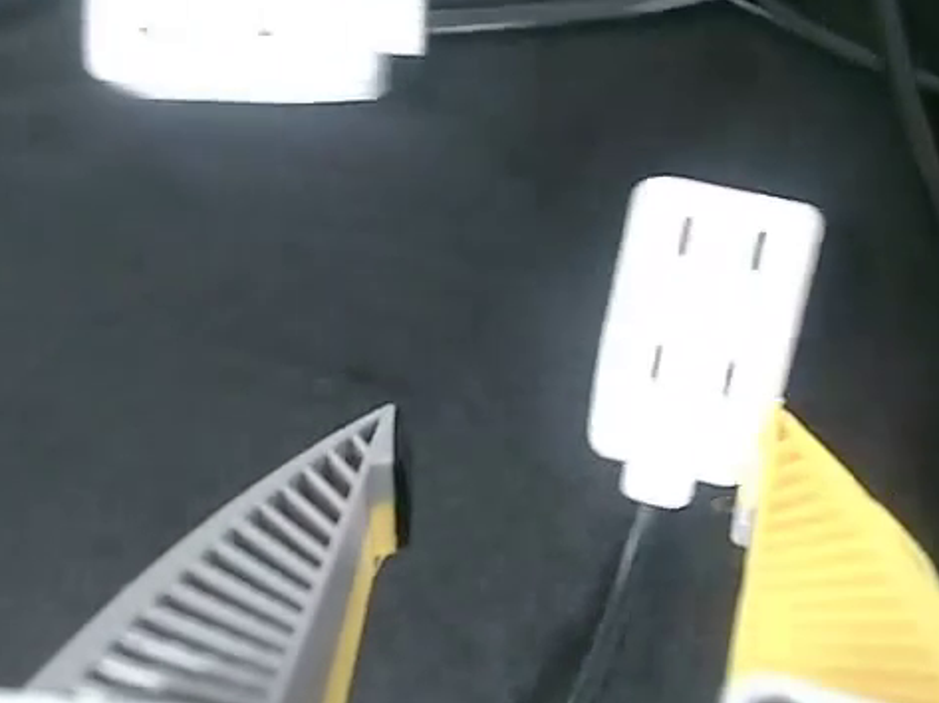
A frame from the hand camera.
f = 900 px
What does the white outlet socket measure across (cm)? A rough figure will do.
Answer: 3 cm
Give me a length estimate for the white outlet socket. Use cm. A rough figure will do.
Answer: 6 cm
I want to know how far the white outlet socket is from the camera. Use cm. A rough figure will do.
Answer: 15 cm
